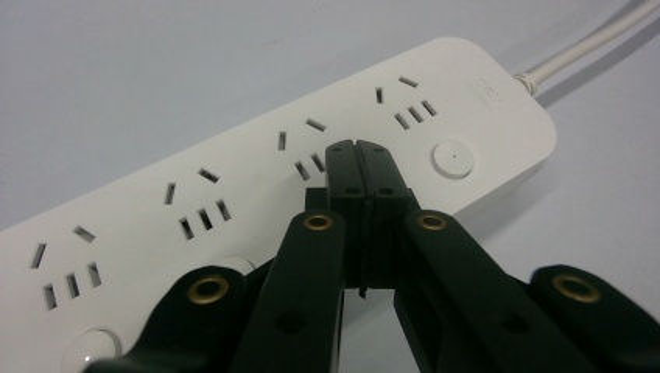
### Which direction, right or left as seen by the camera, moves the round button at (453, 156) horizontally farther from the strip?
right

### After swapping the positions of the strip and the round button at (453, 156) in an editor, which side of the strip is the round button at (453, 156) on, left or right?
left

